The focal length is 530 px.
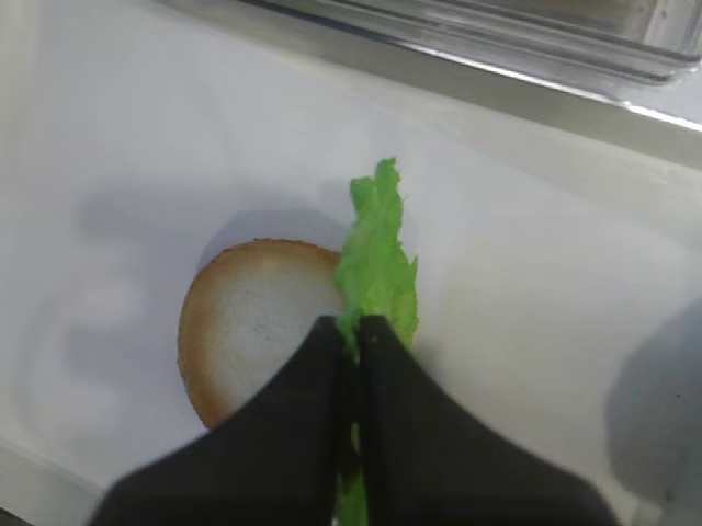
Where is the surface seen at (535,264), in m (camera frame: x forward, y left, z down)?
(0.211, -0.071, 0.007)

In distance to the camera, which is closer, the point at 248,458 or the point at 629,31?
the point at 248,458

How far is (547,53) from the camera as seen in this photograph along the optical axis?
7.71 inches

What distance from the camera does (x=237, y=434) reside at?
0.070 metres

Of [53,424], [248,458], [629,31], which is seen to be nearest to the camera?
[248,458]

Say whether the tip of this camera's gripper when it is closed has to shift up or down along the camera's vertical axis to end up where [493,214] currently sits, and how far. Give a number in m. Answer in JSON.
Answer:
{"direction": "up", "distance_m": 0.038}

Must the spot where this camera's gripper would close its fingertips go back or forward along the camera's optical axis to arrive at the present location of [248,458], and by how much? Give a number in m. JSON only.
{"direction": "back", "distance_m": 0.060}

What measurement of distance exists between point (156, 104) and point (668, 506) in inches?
10.56

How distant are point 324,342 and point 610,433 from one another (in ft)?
0.521

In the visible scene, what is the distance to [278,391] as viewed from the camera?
0.274ft

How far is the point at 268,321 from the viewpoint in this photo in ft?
0.715

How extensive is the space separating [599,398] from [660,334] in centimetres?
3.3

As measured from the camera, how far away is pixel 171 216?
246 mm

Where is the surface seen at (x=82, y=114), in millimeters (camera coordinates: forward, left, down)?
(252, 126, -62)

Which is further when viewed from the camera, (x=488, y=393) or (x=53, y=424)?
(x=53, y=424)

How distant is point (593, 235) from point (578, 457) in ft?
0.288

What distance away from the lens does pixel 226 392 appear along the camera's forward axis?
226 mm

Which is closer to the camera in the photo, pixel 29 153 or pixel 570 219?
pixel 570 219

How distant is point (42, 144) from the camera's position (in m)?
0.258

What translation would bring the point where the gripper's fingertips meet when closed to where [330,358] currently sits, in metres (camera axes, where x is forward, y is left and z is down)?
(-0.027, 0.004, -0.005)

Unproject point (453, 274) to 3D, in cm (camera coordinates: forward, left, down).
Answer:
(21.8, -4.1, 1.1)

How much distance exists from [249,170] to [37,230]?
0.115m

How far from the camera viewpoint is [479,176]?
0.213 meters

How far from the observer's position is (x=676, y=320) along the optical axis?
7.89 inches

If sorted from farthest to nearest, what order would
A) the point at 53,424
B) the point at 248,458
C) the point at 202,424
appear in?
the point at 53,424 > the point at 202,424 > the point at 248,458

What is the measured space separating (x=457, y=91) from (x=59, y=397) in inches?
9.37

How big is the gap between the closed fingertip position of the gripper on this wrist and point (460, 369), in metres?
0.111
